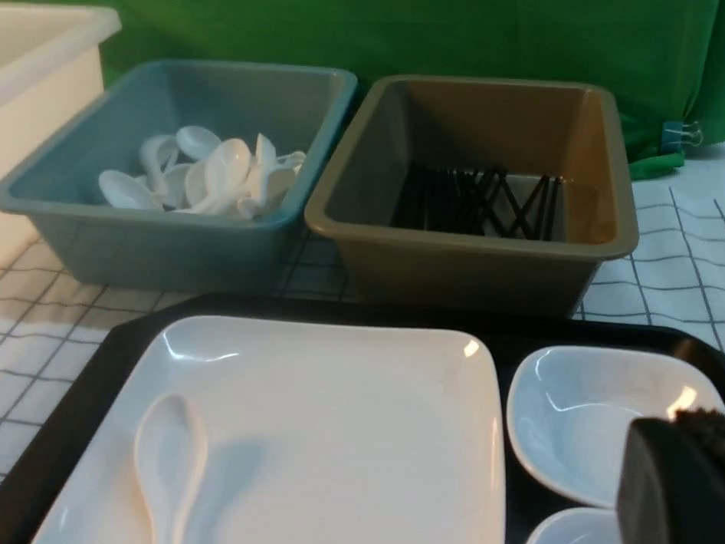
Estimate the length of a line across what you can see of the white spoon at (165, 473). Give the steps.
True size ≈ 3.8 cm
Edges: (136, 473), (203, 473)
Apparent size = 203 − 136 = 67 px
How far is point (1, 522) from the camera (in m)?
0.36
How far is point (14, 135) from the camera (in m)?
0.57
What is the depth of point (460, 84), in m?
0.68
